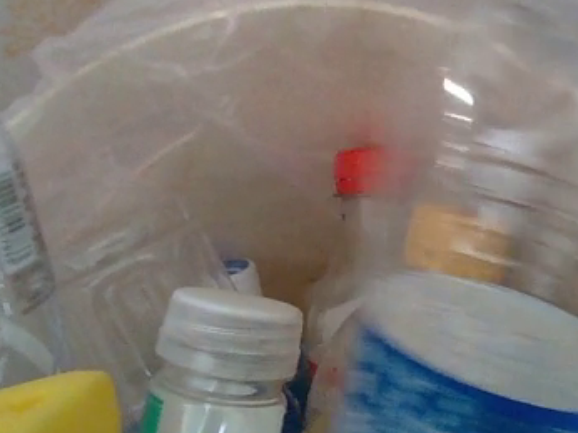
the white cap near <216, 333> sideways correction: 4.2 centimetres to the left.
fingertip advance needed to reach the white cap near <216, 333>: 6.9 centimetres.
